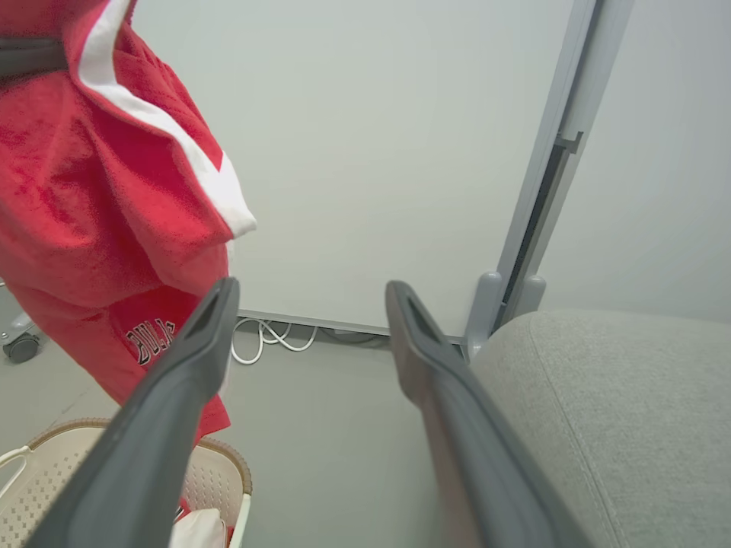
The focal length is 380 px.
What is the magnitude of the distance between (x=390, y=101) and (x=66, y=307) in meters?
0.56

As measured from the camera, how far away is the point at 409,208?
26.68 inches

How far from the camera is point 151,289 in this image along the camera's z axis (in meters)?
0.16

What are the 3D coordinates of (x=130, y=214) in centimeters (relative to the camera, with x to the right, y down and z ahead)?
(-8.7, -2.2, 12.7)

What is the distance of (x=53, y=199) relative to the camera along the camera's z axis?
0.12 metres

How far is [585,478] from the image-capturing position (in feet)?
0.89

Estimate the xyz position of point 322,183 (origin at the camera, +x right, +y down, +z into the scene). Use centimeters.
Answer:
(-7.9, -16.2, 66.0)

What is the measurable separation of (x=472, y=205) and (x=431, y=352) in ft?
2.07

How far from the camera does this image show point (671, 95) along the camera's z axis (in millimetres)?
575

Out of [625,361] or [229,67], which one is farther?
[229,67]

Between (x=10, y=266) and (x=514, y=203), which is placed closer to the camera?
(x=10, y=266)

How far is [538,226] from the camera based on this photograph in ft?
2.26

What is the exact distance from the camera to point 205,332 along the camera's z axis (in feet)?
0.26

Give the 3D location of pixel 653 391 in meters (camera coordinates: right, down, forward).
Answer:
(0.230, 0.095, 0.321)

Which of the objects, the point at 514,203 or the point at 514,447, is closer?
the point at 514,447

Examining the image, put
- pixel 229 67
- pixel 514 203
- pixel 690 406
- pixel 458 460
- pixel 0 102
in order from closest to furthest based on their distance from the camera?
pixel 458 460, pixel 0 102, pixel 690 406, pixel 229 67, pixel 514 203

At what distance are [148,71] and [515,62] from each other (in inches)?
22.52

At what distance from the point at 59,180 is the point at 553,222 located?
70.9 centimetres

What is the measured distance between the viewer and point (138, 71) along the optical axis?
133mm

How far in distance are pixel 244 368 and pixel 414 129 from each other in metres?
0.57

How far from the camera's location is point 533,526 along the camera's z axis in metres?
0.05

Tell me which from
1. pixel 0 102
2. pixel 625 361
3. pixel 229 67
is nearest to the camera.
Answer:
pixel 0 102

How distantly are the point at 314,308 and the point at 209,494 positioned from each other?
0.41 metres
